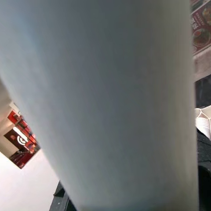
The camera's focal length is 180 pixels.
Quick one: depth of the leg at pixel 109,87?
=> 47 mm
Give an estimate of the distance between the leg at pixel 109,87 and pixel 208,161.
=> 49 mm
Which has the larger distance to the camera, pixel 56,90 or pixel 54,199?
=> Pixel 54,199
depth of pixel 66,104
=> 50 mm
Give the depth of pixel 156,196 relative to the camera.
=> 61 mm
